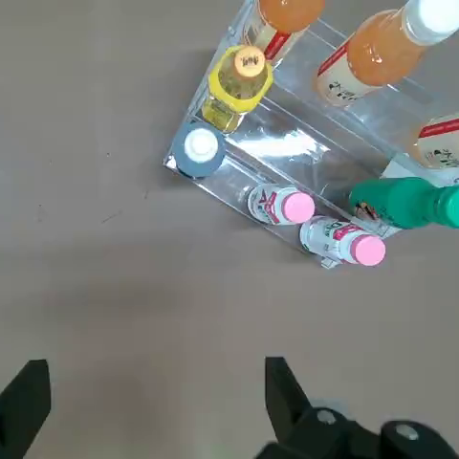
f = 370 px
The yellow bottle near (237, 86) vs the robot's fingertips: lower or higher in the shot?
Higher
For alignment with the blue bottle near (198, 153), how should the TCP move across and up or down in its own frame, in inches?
Right by 1.1 in, up by 4.4 in
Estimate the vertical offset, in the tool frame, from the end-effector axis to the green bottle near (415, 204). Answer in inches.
Up by 2.1 in
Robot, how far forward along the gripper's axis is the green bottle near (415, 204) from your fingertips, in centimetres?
27.9 cm
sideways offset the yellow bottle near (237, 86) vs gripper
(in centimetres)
Right by 6.4 cm
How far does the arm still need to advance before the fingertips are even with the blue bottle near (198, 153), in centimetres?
29.6 cm
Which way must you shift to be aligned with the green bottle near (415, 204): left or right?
Right
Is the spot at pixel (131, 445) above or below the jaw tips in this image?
Below
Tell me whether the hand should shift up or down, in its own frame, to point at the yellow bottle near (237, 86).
Up
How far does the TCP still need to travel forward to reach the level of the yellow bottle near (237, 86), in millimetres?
234 mm
